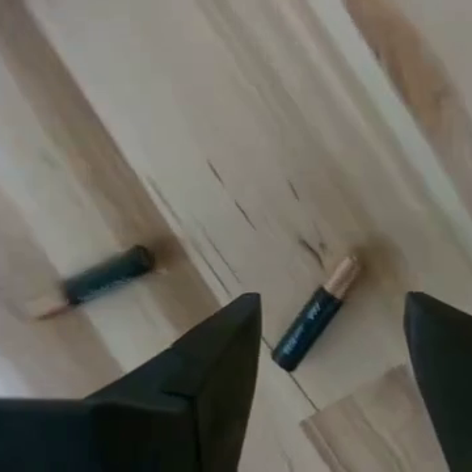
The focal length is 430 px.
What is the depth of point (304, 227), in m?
0.152
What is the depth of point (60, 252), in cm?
15.8
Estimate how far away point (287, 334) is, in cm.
15.2
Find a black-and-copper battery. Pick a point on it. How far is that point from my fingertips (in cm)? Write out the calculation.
Where the fingertips would meet: at (340, 313), depth ≈ 11.0 cm
Black-and-copper battery: at (321, 307), depth ≈ 14.9 cm
Ahead = object depth − fingertip depth = 14.9 − 11.0 = 3.9 cm
Right of the fingertips ≈ -0.3 cm
Down from the fingertips ≈ 0.5 cm
Total distance = √(ahead² + right² + down²) = √(3.9² + (-0.3)² + 0.5²) = 3.9 cm
